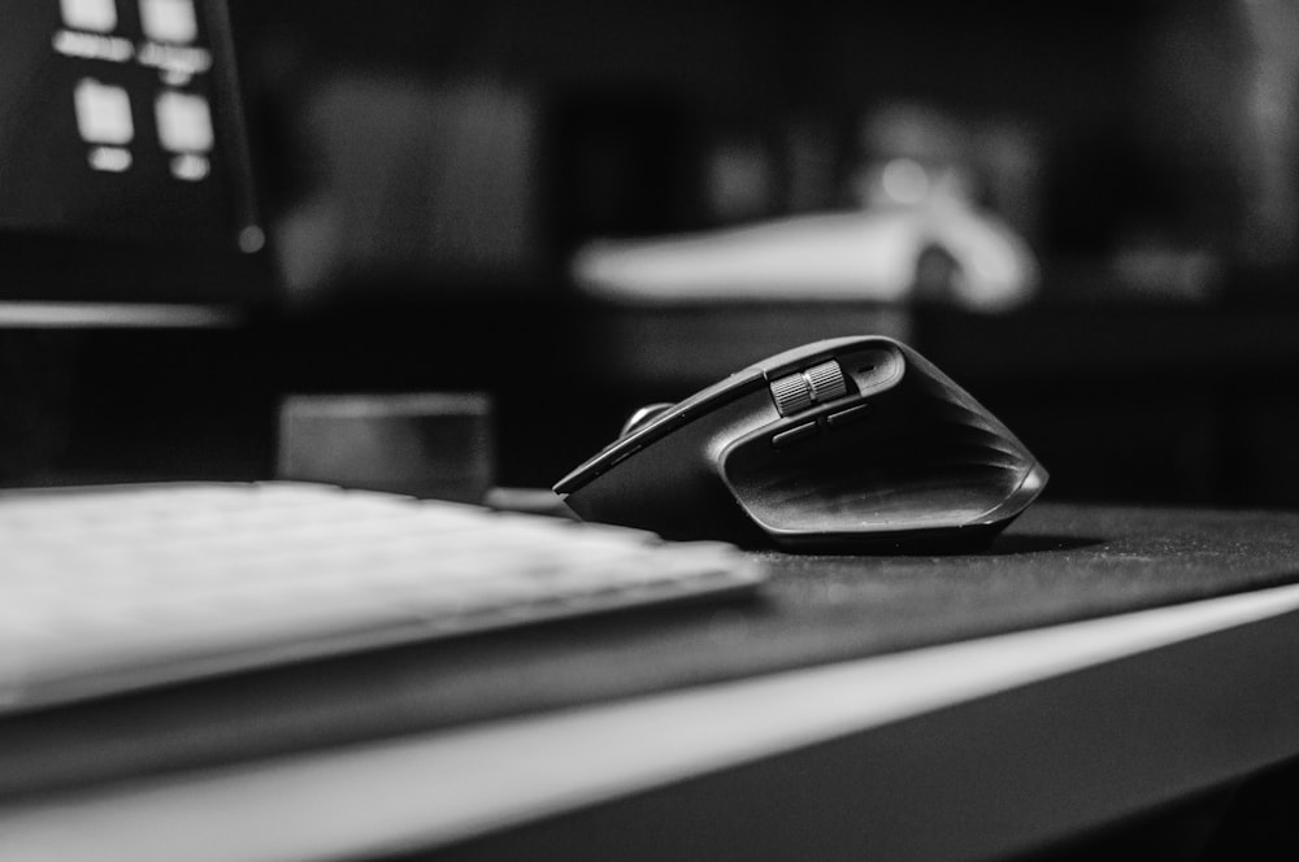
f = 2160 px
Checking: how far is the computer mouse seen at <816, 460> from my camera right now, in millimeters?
approx. 521 mm

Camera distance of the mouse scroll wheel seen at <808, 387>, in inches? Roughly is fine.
approx. 20 in

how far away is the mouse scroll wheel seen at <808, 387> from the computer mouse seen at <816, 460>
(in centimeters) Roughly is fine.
approx. 2 cm

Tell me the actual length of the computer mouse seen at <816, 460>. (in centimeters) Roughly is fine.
approx. 11 cm

